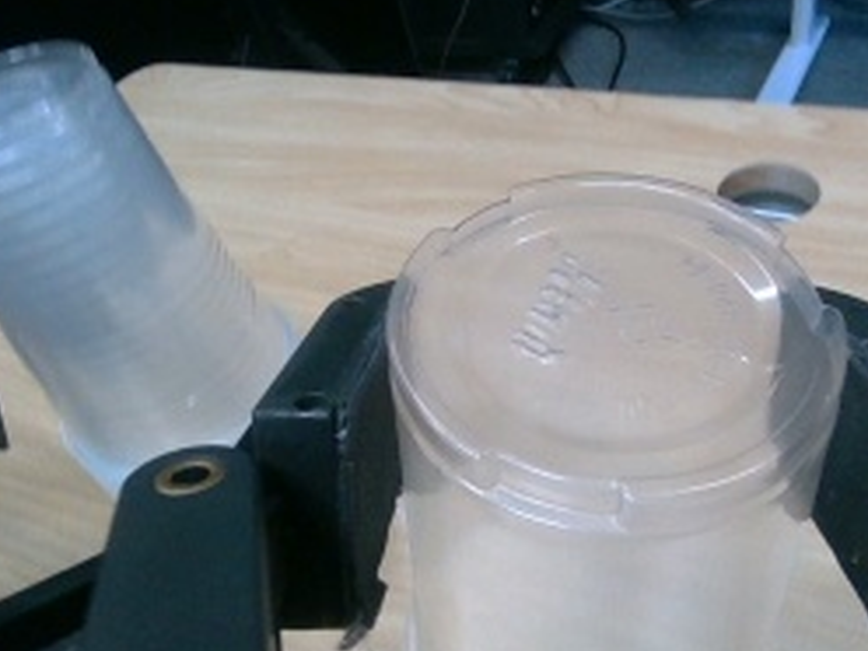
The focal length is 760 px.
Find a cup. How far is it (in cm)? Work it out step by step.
Location: (617, 337)
Edge pixels: (400, 451), (824, 451)
Span in the image = 824 − 400 = 424 px
Physical span ≈ 4.6 cm
Depth = focal length × physical span / span in the image = 760 × 4.6 / 424 = 8.2 cm
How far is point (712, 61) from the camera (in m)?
1.713
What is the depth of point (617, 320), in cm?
9.0
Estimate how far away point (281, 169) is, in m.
0.489
